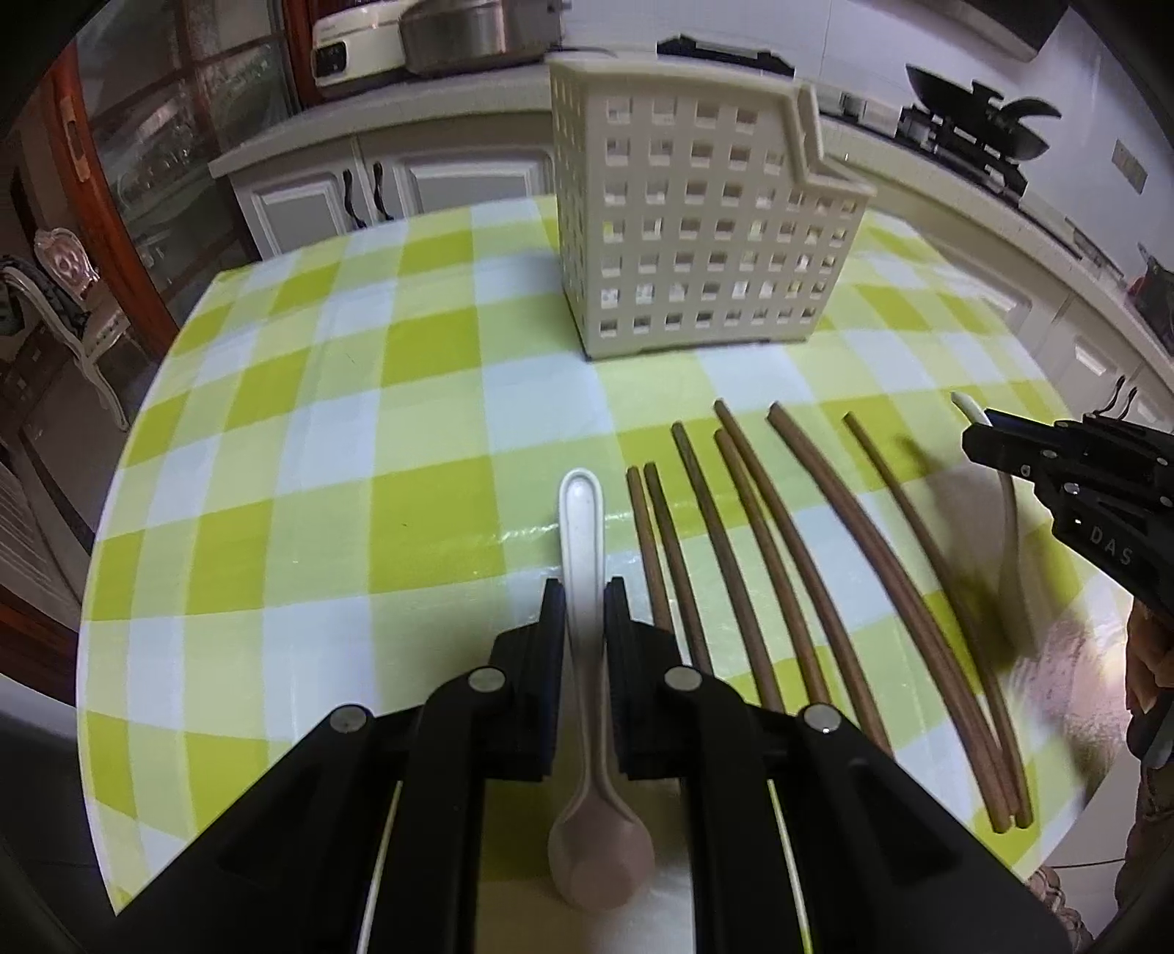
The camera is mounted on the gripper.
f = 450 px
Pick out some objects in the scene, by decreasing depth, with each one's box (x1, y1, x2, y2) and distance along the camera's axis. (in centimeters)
brown wooden chopstick: [626, 467, 674, 633], 15.8 cm
beige plastic basket: [548, 54, 875, 357], 15.8 cm
brown wooden chopstick: [643, 462, 712, 674], 15.2 cm
brown wooden chopstick: [671, 422, 785, 713], 14.7 cm
brown wooden chopstick: [714, 429, 831, 703], 14.2 cm

